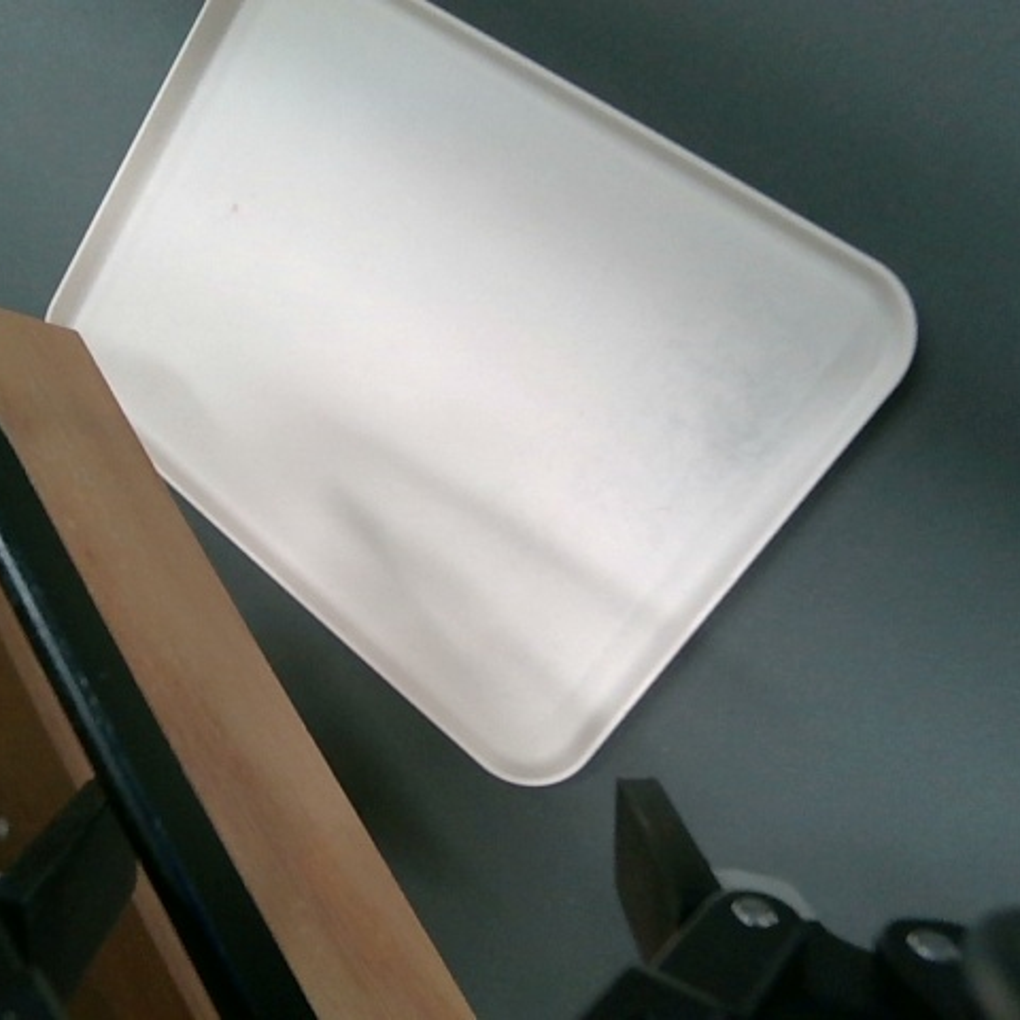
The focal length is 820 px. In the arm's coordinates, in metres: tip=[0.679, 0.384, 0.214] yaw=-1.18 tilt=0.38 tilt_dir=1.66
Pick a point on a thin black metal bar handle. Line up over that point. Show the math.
Thin black metal bar handle: at (217, 919)
Spot straight below the gripper: (584, 615)
Offset right in the picture ≈ -0.006 m
Offset up in the picture ≈ -0.007 m
Picture right, in the arm's axes = (cos(yaw), sin(yaw)) = (cos(-1.18), sin(-1.18)) = (0.381, -0.925)
Picture up, in the arm's axes = (-sin(yaw), cos(yaw)) = (0.925, 0.381)
Move = offset right · picture right + offset up · picture up = -0.006 · (0.381, -0.925) + (-0.007) · (0.925, 0.381) = (-0.009, 0.003) m
New position = tip + move = (0.679, 0.384) + (-0.009, 0.003) = (0.670, 0.387) m
Length of the move = √((-0.009)² + 0.003²) = 0.009 m
Lined up before the move (within 0.02 m)? 0.009 < 0.02, so yes
